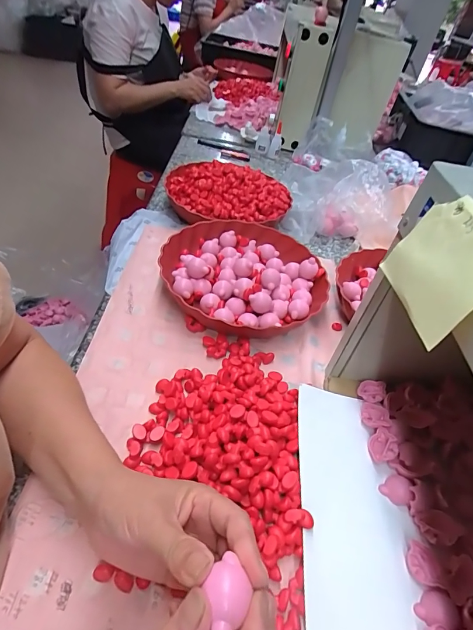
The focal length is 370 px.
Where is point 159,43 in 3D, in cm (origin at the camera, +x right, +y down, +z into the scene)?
(-26.9, -94.6, 128.0)

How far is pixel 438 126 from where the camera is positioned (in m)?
1.034

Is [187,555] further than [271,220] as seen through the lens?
No

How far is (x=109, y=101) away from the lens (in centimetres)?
120.4

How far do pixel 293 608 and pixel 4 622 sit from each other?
0.700 feet

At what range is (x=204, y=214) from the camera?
64.2 centimetres

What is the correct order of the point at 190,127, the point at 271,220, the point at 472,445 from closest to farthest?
1. the point at 472,445
2. the point at 271,220
3. the point at 190,127

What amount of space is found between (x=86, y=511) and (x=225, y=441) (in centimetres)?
13.5

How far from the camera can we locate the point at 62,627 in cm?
26.7

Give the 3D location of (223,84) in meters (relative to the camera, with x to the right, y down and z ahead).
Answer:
(-0.047, -0.867, 1.384)

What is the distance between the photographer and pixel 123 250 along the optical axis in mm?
607

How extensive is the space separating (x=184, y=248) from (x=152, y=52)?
103.9 centimetres

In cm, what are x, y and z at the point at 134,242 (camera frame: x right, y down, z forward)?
(-17.2, -12.2, 62.1)

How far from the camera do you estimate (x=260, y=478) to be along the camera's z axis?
336 mm

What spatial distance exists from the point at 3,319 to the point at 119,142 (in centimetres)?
127.0

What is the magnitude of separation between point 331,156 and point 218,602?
3.439 ft

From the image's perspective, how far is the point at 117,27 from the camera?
1123 mm

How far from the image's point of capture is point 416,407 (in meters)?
0.415

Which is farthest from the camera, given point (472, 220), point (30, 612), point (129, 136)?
point (129, 136)

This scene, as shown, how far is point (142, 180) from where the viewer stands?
149.0 cm

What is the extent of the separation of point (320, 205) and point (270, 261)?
15.9 centimetres

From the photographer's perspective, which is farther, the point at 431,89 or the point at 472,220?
the point at 431,89

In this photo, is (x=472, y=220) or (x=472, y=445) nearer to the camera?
(x=472, y=220)
